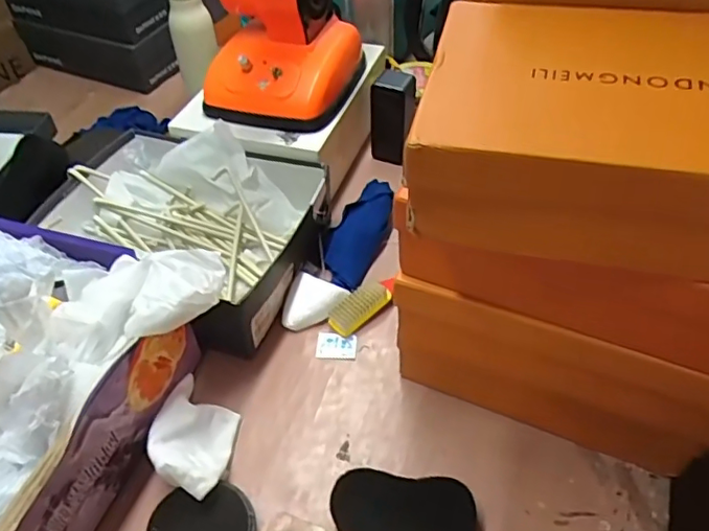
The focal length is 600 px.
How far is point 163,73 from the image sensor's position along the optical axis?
104.7cm

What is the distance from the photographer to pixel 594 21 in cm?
44.6

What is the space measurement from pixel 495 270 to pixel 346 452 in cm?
26.1

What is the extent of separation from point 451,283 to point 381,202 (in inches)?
11.17

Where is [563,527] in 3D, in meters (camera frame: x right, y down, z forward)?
(0.190, 0.238, 0.547)

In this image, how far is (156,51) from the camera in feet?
3.270

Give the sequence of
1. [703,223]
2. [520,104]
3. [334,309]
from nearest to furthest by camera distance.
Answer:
[703,223]
[520,104]
[334,309]

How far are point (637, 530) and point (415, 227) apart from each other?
0.362m

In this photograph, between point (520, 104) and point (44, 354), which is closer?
point (520, 104)

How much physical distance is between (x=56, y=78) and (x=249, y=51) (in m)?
0.532

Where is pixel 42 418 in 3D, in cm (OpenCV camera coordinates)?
(-25.3, 12.4, 48.9)

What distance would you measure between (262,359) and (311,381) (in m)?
0.062

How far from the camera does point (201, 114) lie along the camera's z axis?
0.823 metres

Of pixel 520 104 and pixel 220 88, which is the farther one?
pixel 220 88

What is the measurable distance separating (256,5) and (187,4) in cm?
16.1

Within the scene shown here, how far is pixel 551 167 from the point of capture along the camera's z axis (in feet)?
1.137

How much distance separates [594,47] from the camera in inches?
18.46

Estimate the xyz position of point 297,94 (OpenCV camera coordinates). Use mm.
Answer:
(-73, -219, 772)

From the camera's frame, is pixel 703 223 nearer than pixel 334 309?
Yes

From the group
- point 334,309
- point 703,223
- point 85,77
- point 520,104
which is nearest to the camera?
point 703,223

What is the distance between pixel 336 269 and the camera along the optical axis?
0.777 m

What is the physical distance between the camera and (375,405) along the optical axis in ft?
2.114

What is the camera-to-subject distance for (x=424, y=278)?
0.522 metres
